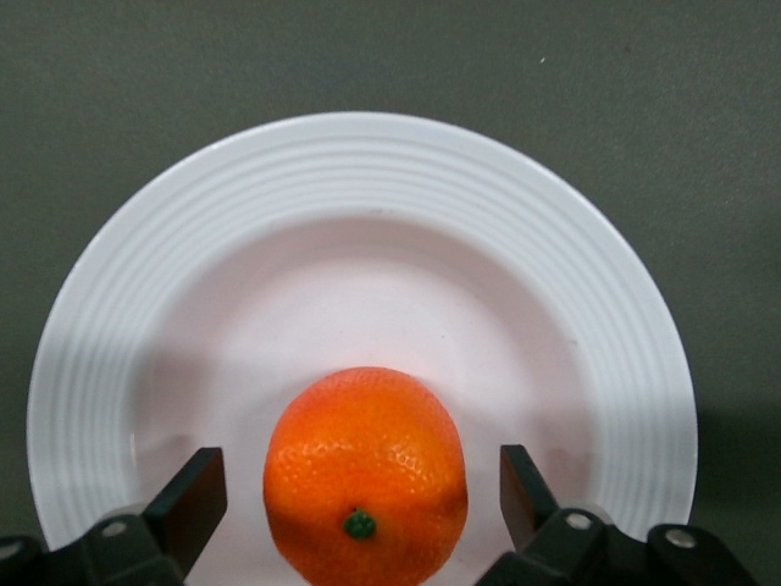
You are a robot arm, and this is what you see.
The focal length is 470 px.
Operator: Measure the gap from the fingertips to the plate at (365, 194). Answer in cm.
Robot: 9.7
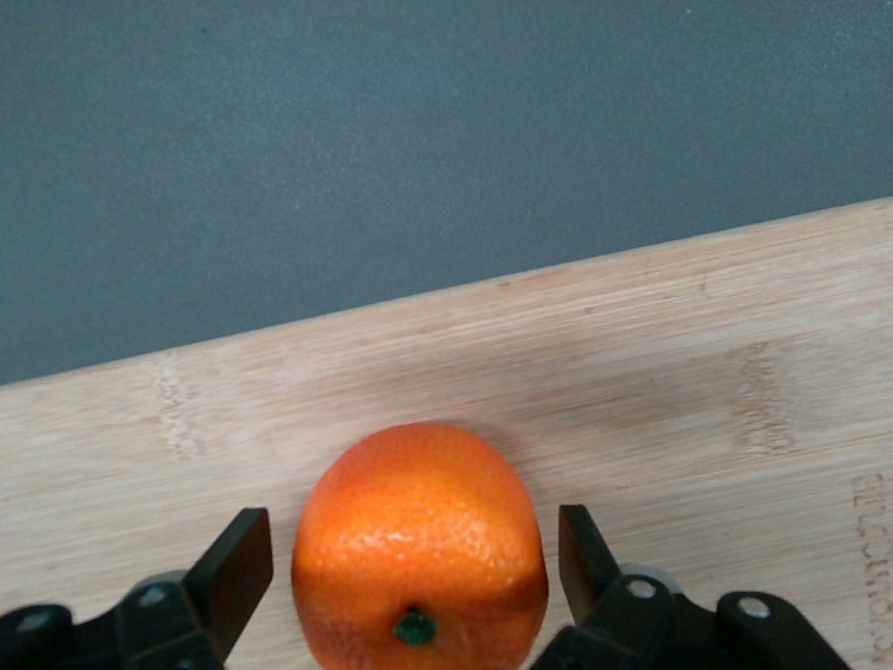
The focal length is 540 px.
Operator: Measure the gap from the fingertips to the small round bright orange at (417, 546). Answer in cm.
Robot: 4.5
